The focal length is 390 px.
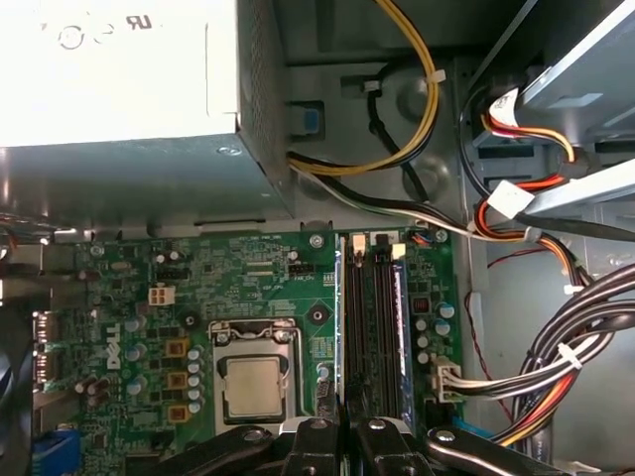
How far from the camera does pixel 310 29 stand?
0.216 metres

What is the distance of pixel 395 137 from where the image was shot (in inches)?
9.75

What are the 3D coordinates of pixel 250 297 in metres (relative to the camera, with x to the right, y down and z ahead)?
(-0.039, 0.032, 0.231)

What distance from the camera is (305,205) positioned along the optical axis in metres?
0.245

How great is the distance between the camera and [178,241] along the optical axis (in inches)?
9.27

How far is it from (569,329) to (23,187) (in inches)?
8.96

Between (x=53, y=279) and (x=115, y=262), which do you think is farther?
(x=115, y=262)

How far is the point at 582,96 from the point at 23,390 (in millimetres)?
286

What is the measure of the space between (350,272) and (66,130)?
159mm

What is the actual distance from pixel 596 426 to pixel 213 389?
0.234m

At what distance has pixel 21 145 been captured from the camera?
9.5 cm

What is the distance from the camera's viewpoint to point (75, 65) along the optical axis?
0.096m

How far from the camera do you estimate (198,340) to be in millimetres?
229

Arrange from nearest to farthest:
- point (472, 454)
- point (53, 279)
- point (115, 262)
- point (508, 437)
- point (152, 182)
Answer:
1. point (472, 454)
2. point (152, 182)
3. point (508, 437)
4. point (53, 279)
5. point (115, 262)

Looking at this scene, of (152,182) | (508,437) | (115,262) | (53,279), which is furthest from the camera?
(115,262)

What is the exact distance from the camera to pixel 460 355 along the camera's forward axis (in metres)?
0.230

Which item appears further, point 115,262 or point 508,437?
point 115,262

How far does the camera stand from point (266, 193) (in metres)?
0.165

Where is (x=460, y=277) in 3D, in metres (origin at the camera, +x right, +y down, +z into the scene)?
(0.088, 0.020, 0.238)

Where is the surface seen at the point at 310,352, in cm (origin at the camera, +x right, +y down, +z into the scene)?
(-0.4, 6.3, 22.8)

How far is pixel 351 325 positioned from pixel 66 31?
7.09 inches

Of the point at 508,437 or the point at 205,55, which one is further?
the point at 508,437

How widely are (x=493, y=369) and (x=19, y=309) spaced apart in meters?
0.255
